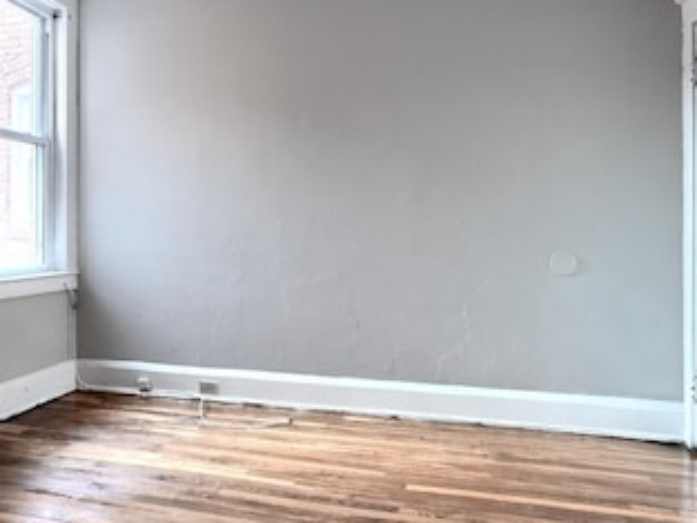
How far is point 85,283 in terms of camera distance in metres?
4.09

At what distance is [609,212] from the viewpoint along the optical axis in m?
3.59

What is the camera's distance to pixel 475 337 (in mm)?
3746

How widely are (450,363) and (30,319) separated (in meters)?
2.46

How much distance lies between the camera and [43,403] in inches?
147

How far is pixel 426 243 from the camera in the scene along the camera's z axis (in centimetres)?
375

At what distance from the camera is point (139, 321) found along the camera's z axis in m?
4.06

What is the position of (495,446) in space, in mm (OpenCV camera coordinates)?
(692, 898, 3406)

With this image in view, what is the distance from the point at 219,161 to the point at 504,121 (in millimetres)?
1670

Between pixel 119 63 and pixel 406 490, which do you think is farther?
pixel 119 63

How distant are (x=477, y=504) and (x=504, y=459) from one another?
56 cm

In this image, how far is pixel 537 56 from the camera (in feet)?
11.8

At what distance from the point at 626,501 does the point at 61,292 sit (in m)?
3.21

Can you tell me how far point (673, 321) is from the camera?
3572 mm

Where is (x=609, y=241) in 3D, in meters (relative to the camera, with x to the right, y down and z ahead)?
(1.32, -0.12, 3.60)

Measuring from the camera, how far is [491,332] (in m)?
3.73

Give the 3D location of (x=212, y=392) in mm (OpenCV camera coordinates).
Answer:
(-859, 808, 3981)

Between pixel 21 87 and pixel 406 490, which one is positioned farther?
pixel 21 87

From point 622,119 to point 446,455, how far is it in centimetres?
193

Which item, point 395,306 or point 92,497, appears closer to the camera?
point 92,497

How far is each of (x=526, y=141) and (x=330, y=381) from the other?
68.7 inches
